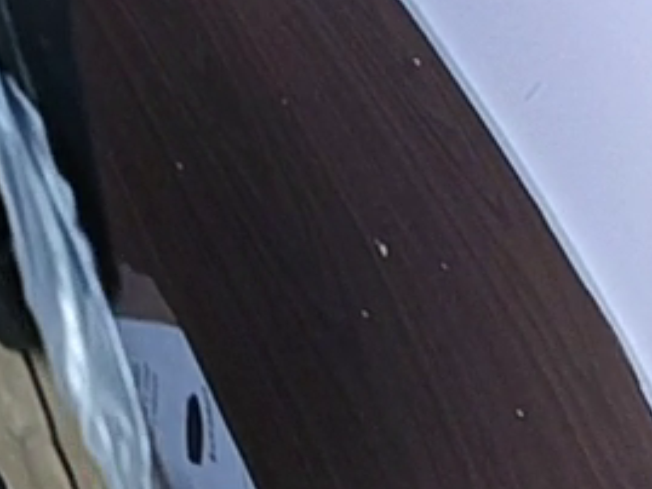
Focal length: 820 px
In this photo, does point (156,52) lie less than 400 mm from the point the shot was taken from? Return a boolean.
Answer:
false
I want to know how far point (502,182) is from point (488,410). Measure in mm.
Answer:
about 209 mm
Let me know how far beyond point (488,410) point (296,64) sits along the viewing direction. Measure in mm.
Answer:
about 97 mm
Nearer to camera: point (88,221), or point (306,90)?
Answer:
point (88,221)
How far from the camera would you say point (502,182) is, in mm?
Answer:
about 643 mm
